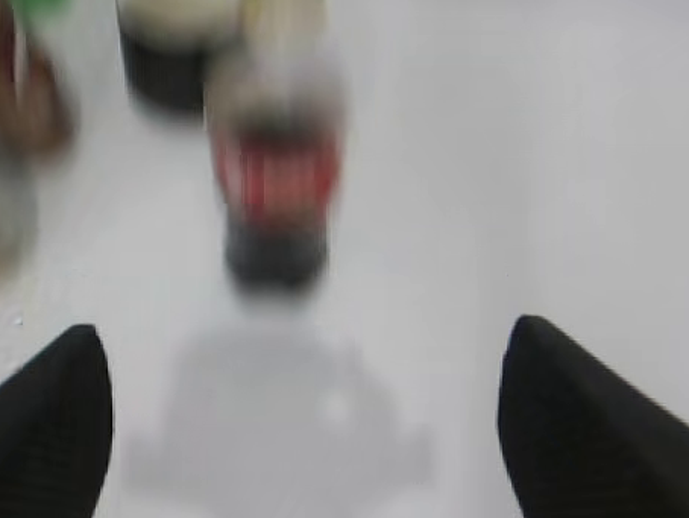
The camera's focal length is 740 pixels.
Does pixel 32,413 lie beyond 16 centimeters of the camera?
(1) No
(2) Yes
1
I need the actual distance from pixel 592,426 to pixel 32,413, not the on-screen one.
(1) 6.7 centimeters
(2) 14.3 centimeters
1
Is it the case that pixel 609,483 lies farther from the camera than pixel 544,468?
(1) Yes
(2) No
2
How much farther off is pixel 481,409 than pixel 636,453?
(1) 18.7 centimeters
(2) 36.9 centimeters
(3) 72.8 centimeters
2
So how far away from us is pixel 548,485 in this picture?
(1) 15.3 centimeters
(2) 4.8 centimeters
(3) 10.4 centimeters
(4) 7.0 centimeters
3
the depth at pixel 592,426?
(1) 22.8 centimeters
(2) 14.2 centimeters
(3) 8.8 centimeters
3
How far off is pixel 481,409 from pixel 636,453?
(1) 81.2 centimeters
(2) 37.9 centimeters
2
